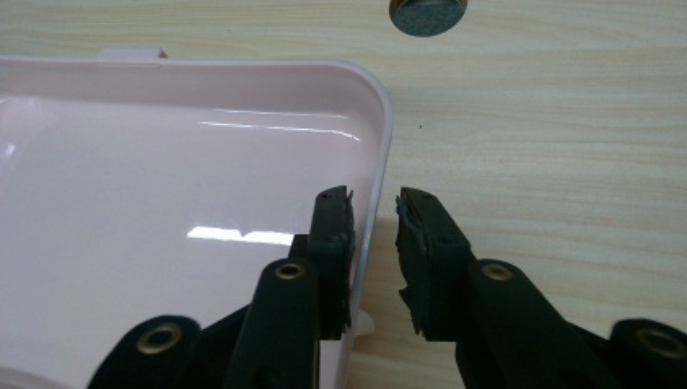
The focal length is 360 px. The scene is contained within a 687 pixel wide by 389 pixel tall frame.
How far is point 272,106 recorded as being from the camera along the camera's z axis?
0.178 meters

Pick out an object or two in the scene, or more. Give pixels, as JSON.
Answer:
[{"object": "small dark disc", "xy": [428, 13]}]

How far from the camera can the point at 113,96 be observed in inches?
7.74

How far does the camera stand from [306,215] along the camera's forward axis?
167mm

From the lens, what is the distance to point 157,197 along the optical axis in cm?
18.7

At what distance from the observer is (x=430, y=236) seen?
0.077 m

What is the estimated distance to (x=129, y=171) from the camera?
0.638ft

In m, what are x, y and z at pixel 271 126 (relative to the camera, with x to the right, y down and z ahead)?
(-0.037, -0.035, 0.181)

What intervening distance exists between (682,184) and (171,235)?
0.254m

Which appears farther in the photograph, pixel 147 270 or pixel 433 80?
pixel 433 80

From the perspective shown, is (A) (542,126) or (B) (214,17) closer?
(A) (542,126)

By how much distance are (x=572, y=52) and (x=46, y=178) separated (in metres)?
0.309

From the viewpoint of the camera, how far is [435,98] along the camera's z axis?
210 millimetres

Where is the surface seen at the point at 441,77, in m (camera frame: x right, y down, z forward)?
(0.059, -0.071, 0.212)

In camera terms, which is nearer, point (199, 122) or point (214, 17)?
point (199, 122)

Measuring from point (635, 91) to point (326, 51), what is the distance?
178mm

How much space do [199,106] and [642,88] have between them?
235 mm

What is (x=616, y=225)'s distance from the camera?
0.173 metres
